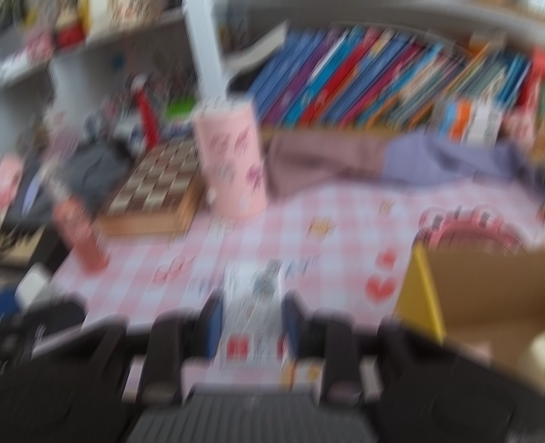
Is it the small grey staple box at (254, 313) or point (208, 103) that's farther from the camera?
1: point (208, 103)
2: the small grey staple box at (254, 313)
1: point (208, 103)
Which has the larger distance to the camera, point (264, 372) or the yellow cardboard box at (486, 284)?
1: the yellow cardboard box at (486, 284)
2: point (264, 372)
2: point (264, 372)
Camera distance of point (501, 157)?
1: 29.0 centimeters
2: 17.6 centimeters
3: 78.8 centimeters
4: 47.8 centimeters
4: 47.8 centimeters
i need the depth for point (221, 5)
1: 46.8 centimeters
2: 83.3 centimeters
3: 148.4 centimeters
1: 46.8 centimeters
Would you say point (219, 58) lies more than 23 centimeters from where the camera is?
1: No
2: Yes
2: Yes
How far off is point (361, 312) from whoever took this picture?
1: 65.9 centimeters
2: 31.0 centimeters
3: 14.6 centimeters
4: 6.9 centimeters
2: 31.0 centimeters
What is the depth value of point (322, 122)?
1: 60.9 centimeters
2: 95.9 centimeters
1: 60.9 centimeters
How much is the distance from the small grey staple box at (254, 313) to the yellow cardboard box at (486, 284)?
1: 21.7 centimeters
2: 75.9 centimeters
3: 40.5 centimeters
1: 21.7 centimeters
